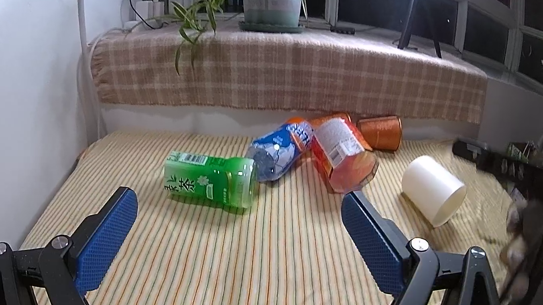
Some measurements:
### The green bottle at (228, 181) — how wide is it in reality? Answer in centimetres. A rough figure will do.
6cm

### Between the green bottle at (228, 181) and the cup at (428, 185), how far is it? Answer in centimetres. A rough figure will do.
28cm

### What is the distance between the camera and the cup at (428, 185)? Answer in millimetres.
259mm

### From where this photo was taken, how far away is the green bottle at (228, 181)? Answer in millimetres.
291mm

